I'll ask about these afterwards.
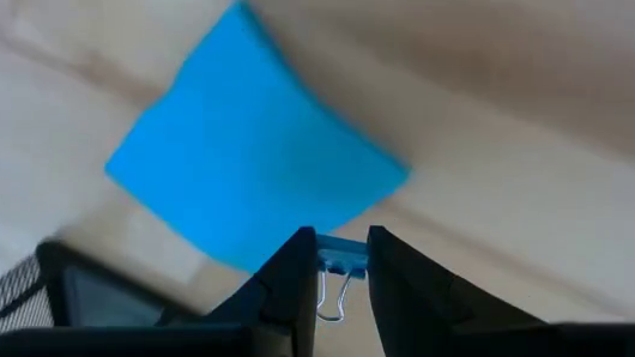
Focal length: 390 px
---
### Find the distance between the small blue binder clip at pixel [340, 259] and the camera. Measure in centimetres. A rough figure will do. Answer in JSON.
{"answer_cm": 10}

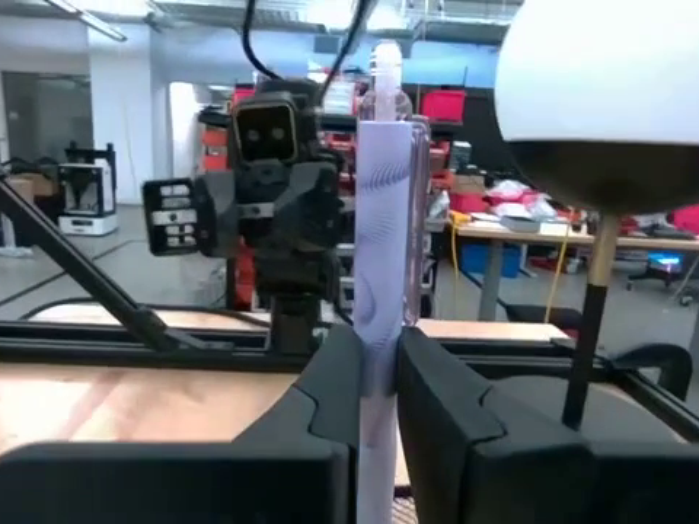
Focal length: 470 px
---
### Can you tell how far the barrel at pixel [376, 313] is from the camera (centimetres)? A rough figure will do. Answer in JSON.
{"answer_cm": 9}

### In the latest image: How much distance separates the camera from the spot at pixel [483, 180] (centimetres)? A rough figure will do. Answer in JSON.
{"answer_cm": 246}

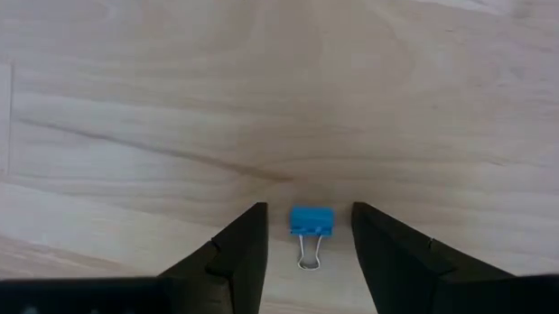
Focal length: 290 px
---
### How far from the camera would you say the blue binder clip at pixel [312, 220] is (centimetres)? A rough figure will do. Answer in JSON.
{"answer_cm": 10}

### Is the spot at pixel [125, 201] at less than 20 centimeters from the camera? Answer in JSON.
{"answer": true}

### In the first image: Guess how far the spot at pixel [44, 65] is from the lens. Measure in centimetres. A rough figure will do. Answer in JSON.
{"answer_cm": 14}

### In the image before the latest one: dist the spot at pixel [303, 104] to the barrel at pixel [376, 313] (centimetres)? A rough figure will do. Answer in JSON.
{"answer_cm": 29}

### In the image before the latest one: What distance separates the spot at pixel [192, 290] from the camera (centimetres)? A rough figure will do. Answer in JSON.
{"answer_cm": 307}

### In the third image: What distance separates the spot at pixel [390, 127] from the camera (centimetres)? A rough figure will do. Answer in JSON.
{"answer_cm": 10}

